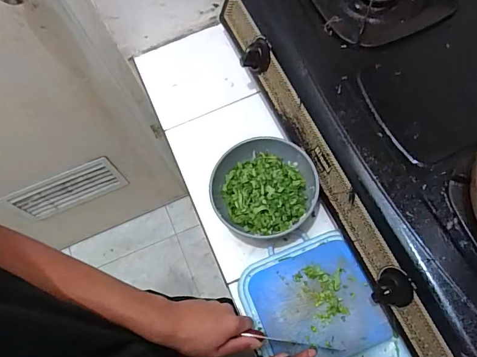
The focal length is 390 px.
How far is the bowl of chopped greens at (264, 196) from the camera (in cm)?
61.7
